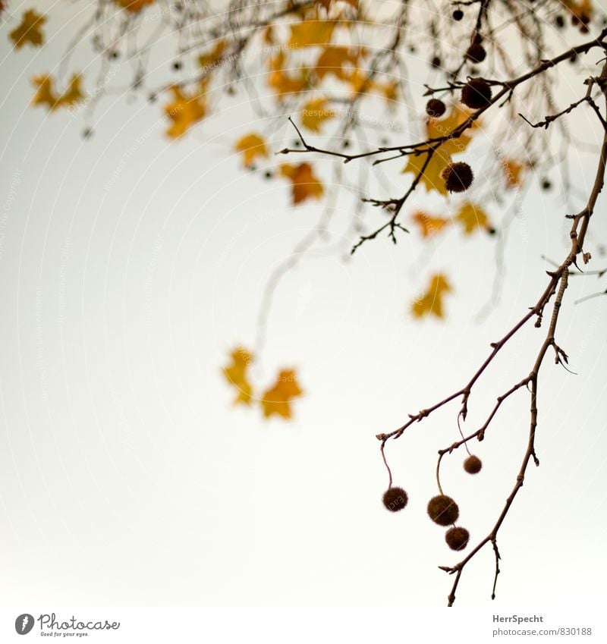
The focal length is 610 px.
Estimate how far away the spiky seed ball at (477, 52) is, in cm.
93.8
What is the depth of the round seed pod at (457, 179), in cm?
77.1
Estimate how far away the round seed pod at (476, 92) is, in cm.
80.0
